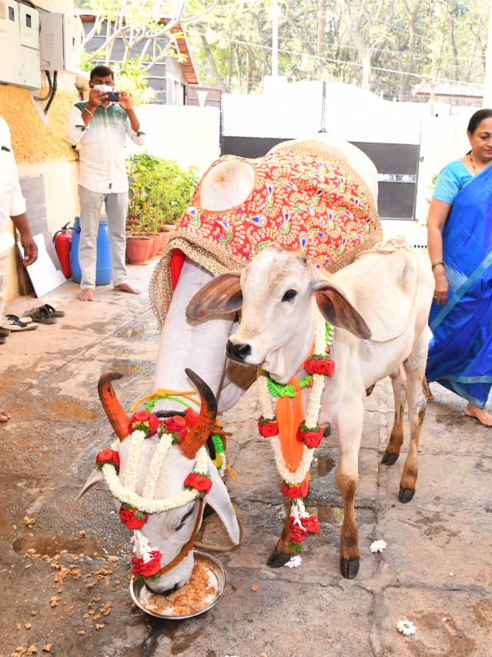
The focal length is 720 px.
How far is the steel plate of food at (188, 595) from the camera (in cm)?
261.1
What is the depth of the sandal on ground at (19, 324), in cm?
609.8
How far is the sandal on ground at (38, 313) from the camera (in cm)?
638.7
